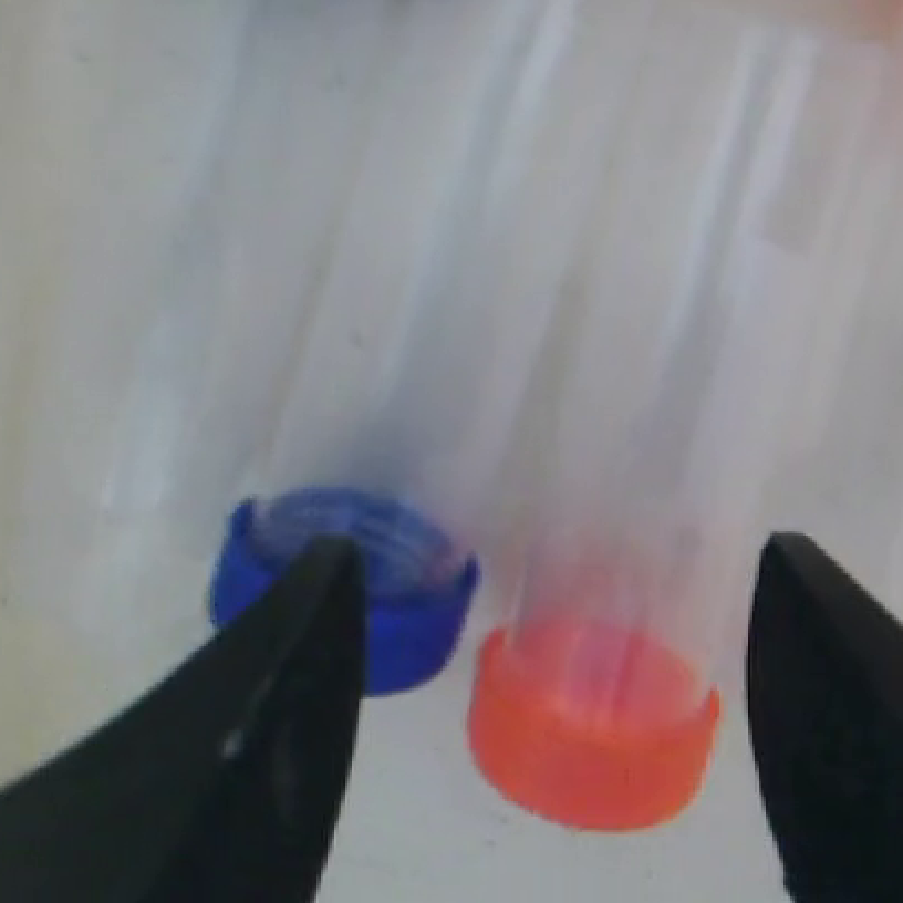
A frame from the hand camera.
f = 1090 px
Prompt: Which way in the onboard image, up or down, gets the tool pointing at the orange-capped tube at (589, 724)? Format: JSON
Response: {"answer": "down"}

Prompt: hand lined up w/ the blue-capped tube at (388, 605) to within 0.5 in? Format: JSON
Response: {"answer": false}

